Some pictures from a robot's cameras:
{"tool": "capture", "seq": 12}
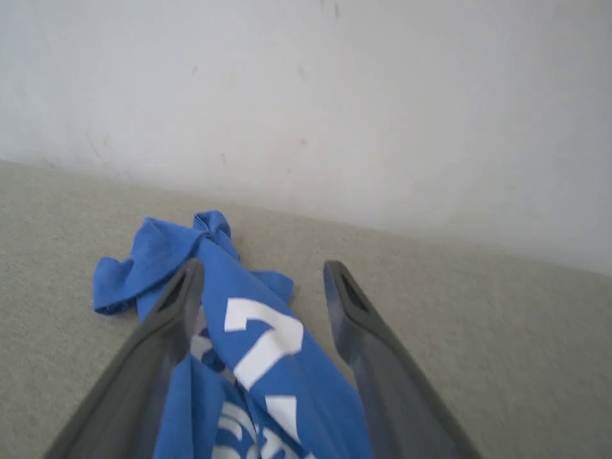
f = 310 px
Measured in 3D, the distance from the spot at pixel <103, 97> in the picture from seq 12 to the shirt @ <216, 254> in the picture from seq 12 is 38.8 cm.
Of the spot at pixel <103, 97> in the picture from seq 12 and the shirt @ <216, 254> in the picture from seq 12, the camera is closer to the shirt @ <216, 254> in the picture from seq 12.
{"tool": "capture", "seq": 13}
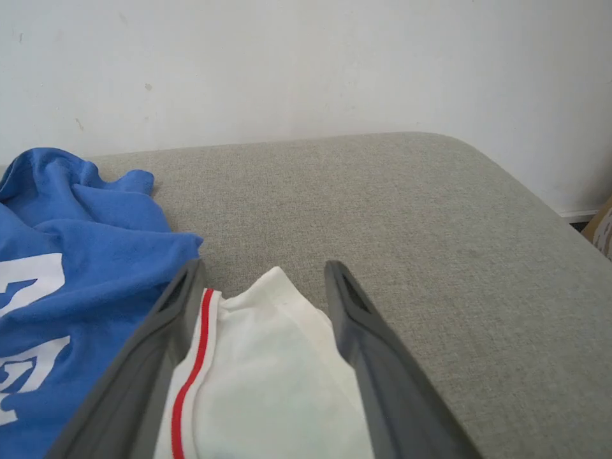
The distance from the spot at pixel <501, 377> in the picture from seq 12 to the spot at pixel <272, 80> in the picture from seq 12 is 37.6 cm.
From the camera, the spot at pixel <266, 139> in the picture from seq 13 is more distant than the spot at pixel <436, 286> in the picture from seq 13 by 29.3 cm.
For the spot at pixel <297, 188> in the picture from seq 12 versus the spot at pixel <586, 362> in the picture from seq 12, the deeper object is the spot at pixel <297, 188> in the picture from seq 12.
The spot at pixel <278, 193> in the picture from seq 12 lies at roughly 49.9 cm from the camera.
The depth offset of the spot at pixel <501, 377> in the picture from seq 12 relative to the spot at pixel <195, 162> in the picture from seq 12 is -24.6 cm.
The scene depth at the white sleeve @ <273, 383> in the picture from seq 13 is 16.2 cm.
